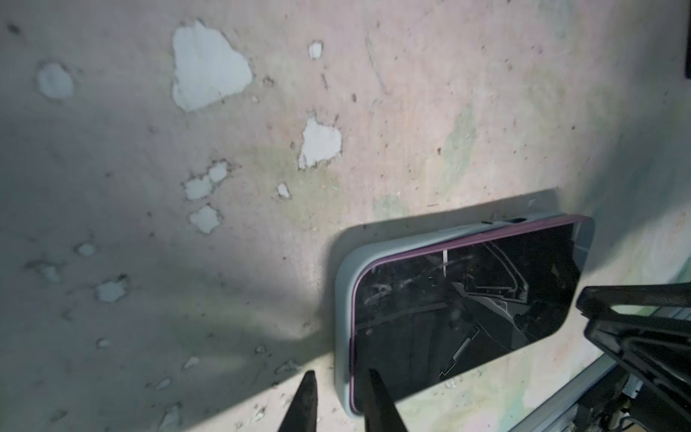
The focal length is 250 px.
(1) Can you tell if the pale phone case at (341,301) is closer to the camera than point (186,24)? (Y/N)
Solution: N.
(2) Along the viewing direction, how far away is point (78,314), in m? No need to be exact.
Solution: Point (78,314) sits about 0.06 m away.
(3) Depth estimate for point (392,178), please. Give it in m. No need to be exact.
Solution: 0.10 m or so.
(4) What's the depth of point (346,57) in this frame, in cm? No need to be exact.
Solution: 8 cm, roughly.
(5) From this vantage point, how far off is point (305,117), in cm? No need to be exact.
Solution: Around 8 cm.
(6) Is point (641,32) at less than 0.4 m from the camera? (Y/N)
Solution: Y.
